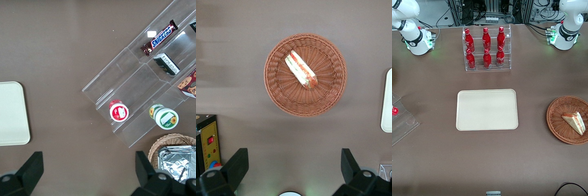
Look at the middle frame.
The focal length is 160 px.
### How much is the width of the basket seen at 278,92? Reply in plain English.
I'd say 29.1 centimeters.

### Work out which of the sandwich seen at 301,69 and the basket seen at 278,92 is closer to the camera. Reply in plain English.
Closer: the sandwich

